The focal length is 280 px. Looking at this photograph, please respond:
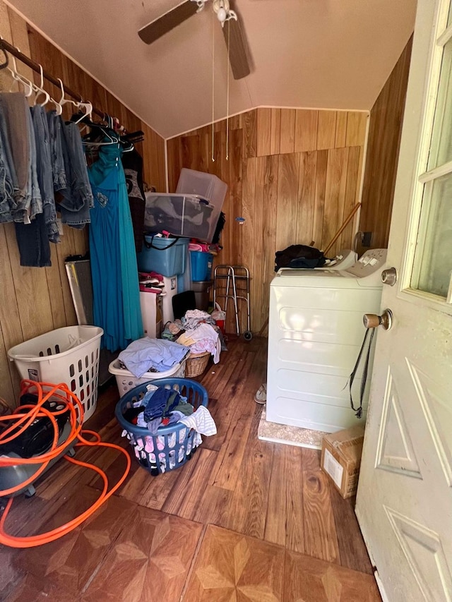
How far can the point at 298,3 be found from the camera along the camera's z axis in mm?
1455

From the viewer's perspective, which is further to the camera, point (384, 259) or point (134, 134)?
point (134, 134)

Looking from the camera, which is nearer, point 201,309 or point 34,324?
point 34,324

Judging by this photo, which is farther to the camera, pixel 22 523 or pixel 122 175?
pixel 122 175

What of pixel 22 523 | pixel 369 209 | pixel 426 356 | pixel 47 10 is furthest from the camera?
pixel 369 209

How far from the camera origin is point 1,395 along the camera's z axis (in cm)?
147

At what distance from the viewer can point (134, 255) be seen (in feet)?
6.24

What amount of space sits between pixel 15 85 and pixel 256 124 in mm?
1991

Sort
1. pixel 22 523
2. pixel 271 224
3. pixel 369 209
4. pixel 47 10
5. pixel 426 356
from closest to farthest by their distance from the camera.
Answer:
1. pixel 426 356
2. pixel 22 523
3. pixel 47 10
4. pixel 369 209
5. pixel 271 224

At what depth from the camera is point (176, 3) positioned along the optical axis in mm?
1449

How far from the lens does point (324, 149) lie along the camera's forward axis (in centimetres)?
265

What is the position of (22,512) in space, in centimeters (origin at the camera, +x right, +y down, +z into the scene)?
(-85, 89, 117)

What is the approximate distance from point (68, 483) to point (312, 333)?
1387 mm

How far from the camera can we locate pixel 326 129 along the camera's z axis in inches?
102

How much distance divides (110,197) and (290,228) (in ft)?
5.81

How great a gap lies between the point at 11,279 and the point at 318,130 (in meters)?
2.73

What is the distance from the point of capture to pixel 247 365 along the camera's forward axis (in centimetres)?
248

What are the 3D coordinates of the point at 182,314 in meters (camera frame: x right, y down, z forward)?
(-0.40, 0.13, 2.61)

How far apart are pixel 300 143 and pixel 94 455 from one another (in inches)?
117

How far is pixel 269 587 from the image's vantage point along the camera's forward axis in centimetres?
93

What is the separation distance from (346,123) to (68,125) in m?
2.31

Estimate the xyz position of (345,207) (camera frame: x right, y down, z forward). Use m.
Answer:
(1.15, -0.91, 2.70)

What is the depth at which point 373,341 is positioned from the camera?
138 cm
